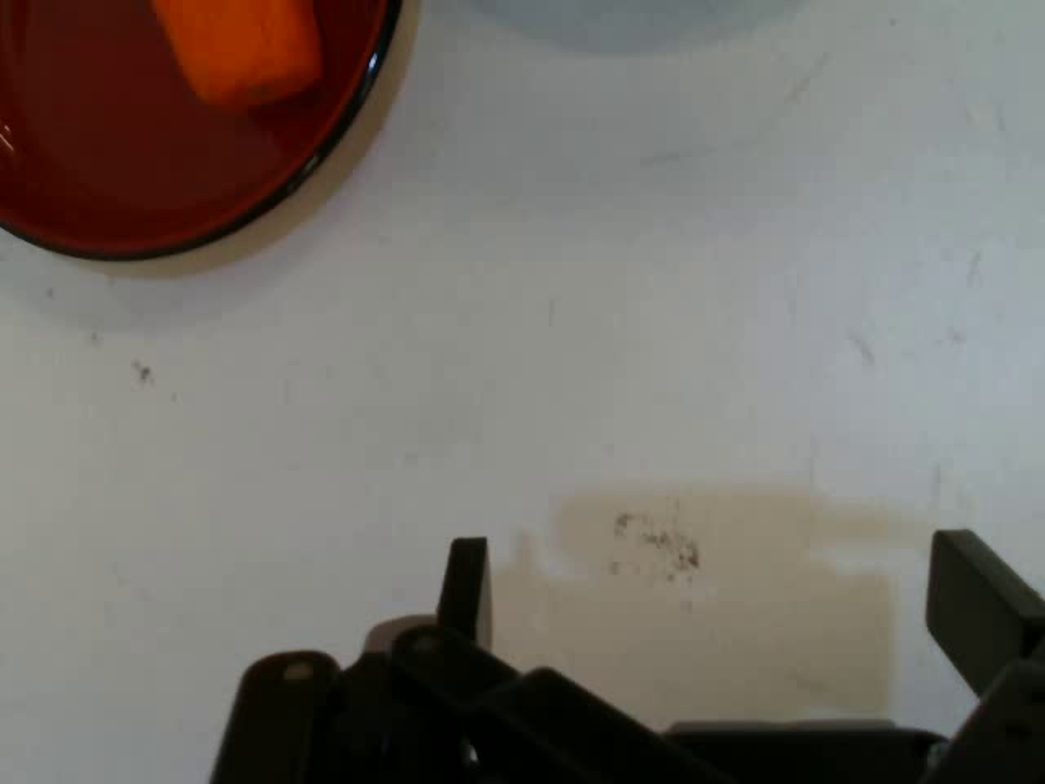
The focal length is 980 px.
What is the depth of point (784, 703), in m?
0.37
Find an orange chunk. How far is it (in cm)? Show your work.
Pixel: (237, 40)
Endpoints: (175, 56), (322, 56)
Size in pixels = 322 - 175 = 147 px
Physical size ~ 5.5 cm
Distance = focal length * physical size / size in pixels = 980 * 5.5 / 147 = 36.7 cm
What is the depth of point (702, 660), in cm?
37.6
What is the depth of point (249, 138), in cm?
42.2
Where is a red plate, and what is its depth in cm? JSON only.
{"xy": [98, 182], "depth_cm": 43.6}
